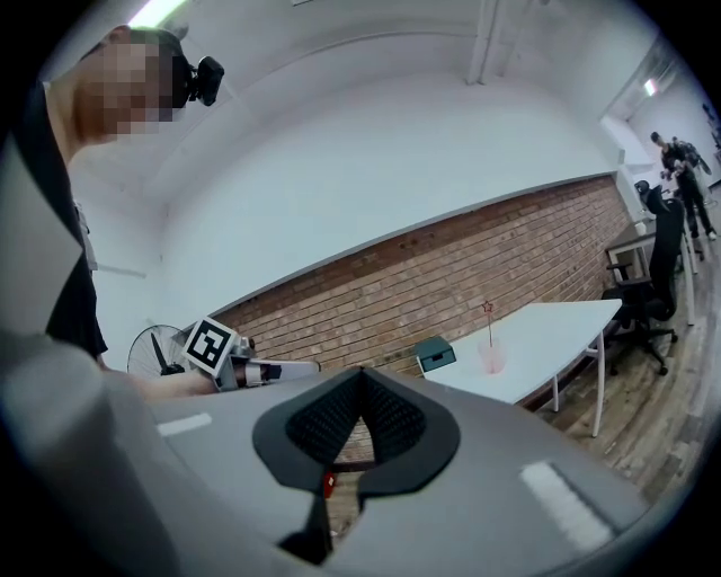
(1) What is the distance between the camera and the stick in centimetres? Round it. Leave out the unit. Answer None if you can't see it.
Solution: 85
